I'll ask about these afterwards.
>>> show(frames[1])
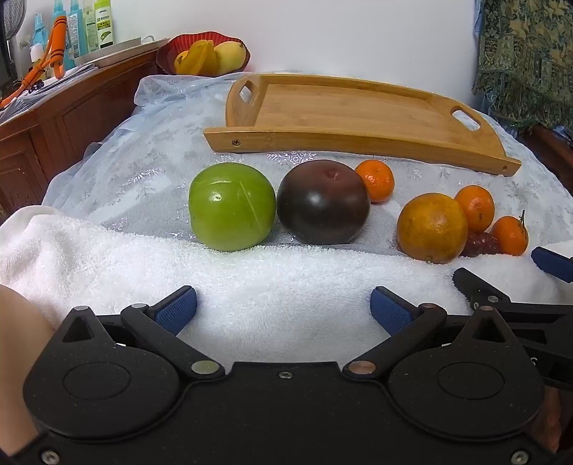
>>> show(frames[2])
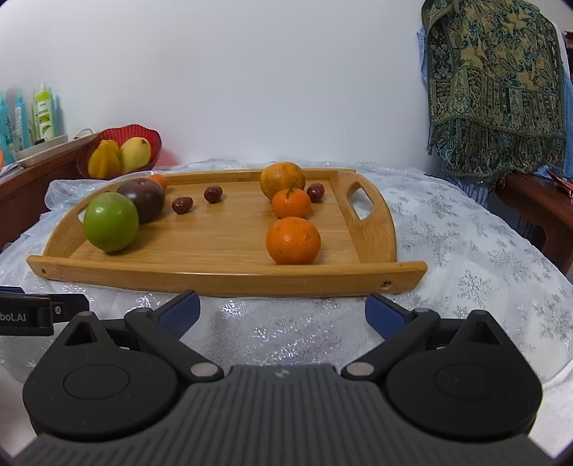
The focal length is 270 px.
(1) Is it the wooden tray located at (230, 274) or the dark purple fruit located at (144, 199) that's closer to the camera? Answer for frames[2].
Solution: The wooden tray.
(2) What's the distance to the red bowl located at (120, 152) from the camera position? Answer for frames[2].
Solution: Around 47.4 cm.
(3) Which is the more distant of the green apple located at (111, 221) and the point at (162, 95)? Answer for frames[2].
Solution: The point at (162, 95).
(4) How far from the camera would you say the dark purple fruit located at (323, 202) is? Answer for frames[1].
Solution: Around 16.6 cm.
